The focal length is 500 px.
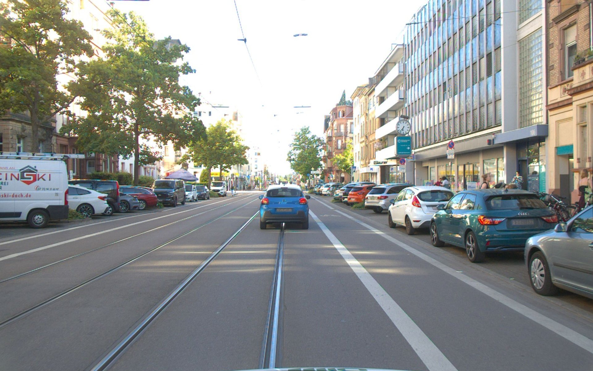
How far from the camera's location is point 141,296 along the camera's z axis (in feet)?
22.1

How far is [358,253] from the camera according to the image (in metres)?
11.2

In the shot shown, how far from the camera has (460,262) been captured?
1010 cm

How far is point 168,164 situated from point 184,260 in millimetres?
62152

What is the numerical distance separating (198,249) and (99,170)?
33.7 m

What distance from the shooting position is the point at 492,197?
10.1 meters

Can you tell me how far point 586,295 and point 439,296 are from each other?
2001 mm

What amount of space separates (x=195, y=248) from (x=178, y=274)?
3368 mm

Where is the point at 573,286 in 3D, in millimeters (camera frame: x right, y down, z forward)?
(3575, 1304, 6556)

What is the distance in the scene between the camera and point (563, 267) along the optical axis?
6.66 meters

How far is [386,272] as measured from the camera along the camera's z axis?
28.5 feet

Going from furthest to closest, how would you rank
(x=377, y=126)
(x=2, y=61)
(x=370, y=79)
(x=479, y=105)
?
(x=370, y=79) > (x=377, y=126) > (x=479, y=105) > (x=2, y=61)

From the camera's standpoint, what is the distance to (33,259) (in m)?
10.5

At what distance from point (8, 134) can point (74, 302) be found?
26398 millimetres

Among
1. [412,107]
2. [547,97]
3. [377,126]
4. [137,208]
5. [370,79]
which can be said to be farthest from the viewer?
[370,79]

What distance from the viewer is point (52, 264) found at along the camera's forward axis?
9.86 m

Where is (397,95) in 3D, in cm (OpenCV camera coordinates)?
(1037, -885, 5351)

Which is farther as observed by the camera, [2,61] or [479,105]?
[479,105]

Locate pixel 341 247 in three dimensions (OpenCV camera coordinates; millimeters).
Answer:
(970, 1481, 11964)

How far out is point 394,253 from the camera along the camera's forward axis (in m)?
11.0

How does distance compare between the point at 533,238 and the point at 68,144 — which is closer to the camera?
the point at 533,238

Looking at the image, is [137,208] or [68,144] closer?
[137,208]

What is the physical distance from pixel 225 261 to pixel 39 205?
11.5 m
